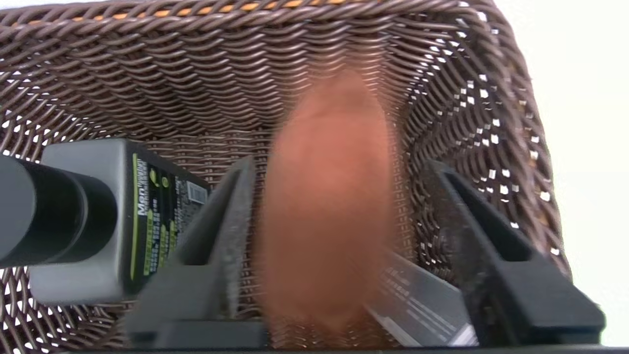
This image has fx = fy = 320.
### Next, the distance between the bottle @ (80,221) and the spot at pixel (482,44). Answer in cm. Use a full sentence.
The distance from the bottle @ (80,221) to the spot at pixel (482,44) is 17.9cm.

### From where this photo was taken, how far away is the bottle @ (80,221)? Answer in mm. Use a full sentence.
In camera coordinates, the bottle @ (80,221) has a depth of 104mm.

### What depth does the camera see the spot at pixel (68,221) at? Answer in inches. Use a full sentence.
In camera coordinates, the spot at pixel (68,221) has a depth of 3.9in.

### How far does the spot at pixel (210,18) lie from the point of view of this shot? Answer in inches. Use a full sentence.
From the viewpoint of this photo, the spot at pixel (210,18) is 6.0in away.

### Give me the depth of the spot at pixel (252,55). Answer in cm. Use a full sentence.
Seen from the camera, the spot at pixel (252,55) lies at a depth of 17.5cm.

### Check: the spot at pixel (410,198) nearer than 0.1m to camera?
no

